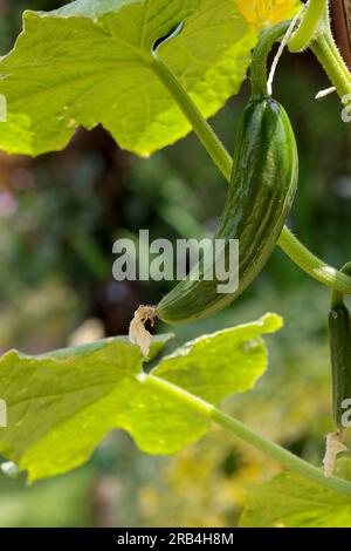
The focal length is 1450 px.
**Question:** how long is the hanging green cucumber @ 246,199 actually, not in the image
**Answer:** 14.5cm

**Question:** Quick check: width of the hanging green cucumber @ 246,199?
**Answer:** 3.0cm

